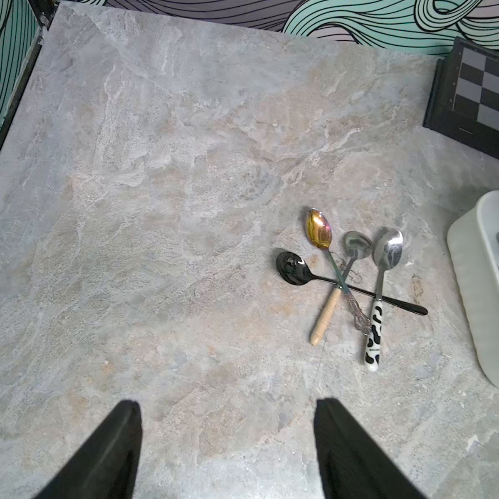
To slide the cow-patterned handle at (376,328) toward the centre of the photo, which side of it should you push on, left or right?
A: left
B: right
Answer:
B: right
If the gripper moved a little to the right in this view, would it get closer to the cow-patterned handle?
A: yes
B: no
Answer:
A: yes
